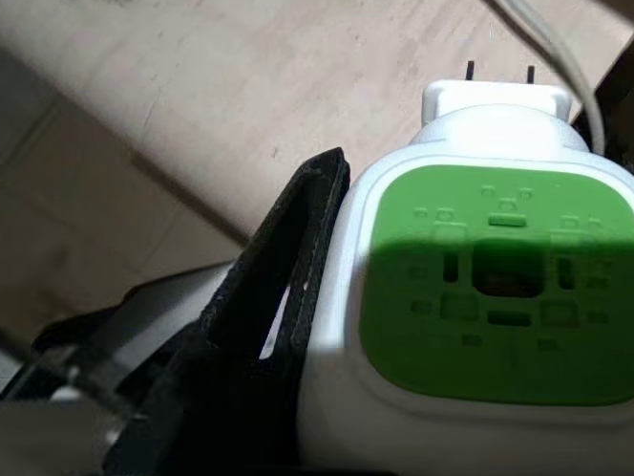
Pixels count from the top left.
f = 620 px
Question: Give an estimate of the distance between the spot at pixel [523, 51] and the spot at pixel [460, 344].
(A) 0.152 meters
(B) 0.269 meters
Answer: B

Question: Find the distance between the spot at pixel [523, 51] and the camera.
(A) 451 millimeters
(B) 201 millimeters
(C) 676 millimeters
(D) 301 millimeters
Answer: D

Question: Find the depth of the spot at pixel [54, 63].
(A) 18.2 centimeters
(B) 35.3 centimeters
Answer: B

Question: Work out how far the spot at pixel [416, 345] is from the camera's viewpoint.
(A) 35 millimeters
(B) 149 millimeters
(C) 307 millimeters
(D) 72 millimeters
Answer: D

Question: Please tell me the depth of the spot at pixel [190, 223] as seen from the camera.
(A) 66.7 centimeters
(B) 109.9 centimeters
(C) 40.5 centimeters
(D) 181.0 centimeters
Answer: B

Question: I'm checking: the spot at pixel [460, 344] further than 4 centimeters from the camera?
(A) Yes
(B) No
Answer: A

